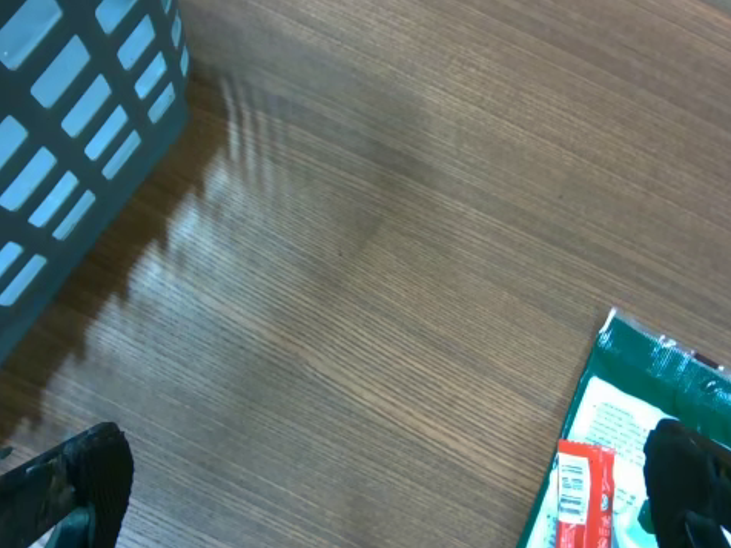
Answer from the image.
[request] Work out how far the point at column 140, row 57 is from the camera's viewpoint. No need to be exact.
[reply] I'd say 23 cm.
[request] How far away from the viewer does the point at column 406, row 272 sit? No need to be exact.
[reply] 30 cm or so.
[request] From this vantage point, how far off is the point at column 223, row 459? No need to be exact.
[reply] Looks like 27 cm.
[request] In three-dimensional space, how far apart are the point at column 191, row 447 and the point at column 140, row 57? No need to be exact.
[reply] Close to 19 cm.
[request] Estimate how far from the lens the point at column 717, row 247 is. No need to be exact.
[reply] The point at column 717, row 247 sits about 31 cm away.
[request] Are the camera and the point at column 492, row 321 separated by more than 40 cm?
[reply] no
